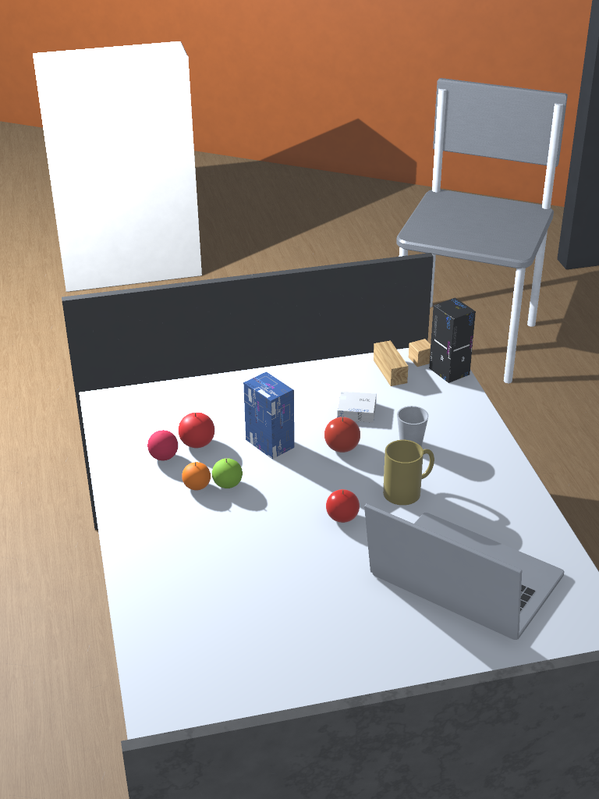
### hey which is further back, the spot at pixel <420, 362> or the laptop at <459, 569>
spot at pixel <420, 362>

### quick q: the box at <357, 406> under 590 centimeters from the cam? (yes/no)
yes

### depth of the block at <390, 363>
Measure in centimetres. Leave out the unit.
278

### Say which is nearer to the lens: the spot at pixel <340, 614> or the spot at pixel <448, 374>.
spot at pixel <340, 614>

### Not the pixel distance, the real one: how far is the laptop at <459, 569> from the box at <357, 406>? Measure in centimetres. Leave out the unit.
68

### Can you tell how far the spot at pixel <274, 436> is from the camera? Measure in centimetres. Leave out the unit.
254

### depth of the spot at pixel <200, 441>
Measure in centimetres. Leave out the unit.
256

